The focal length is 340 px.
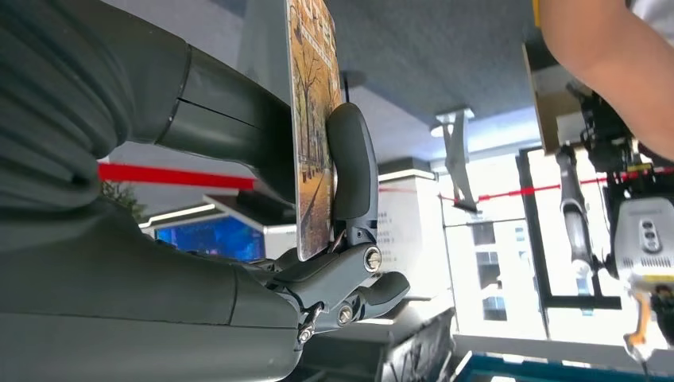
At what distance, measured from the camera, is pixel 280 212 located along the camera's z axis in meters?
1.039

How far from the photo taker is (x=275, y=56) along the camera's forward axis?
1.248 metres

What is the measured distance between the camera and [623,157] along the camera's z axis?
141.6 cm

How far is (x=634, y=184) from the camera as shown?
1.472 metres
